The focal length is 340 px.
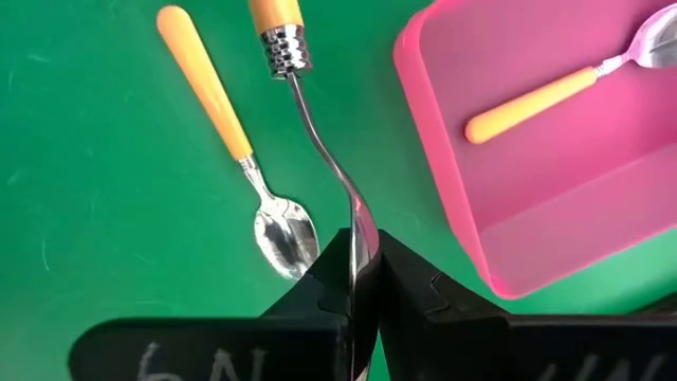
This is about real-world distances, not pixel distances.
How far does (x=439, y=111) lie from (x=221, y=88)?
15.5 centimetres

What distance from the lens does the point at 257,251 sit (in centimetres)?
27.0

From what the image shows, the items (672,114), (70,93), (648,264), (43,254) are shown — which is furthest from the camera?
(648,264)

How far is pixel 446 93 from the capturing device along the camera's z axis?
0.826 ft

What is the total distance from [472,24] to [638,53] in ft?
0.404

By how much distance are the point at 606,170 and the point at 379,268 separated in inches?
11.82

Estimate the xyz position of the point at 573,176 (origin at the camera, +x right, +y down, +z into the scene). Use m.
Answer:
(0.200, -0.009, 0.287)

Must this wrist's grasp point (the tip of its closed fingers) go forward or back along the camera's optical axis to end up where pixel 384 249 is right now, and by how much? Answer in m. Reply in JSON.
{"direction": "back", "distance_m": 0.020}

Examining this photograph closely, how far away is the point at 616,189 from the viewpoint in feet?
0.895

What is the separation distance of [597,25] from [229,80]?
0.268 metres

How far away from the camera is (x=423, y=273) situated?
0.075m

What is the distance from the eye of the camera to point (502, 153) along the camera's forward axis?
0.274m

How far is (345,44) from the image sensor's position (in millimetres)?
232

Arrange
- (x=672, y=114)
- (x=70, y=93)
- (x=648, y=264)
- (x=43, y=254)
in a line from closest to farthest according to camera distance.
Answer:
(x=70, y=93)
(x=43, y=254)
(x=672, y=114)
(x=648, y=264)

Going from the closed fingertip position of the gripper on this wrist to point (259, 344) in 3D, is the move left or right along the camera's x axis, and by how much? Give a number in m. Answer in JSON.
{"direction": "left", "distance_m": 0.018}

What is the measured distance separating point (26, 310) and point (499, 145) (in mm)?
387

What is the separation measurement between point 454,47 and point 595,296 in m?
0.285

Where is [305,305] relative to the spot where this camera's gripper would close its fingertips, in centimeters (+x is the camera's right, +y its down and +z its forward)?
(-1.6, 0.3, -4.8)

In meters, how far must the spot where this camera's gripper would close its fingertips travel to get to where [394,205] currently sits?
0.169

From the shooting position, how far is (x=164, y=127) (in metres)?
0.232

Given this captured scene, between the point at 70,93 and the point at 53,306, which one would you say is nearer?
the point at 70,93

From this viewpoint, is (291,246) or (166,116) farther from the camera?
(291,246)

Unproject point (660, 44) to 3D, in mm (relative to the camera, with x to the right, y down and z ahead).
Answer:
(229, -100, 241)

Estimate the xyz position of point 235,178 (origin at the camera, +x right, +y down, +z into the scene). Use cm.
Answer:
(-7.4, -0.6, 25.0)

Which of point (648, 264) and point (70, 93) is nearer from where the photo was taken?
point (70, 93)

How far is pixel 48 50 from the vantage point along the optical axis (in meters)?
0.208

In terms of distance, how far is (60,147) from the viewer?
0.226 m
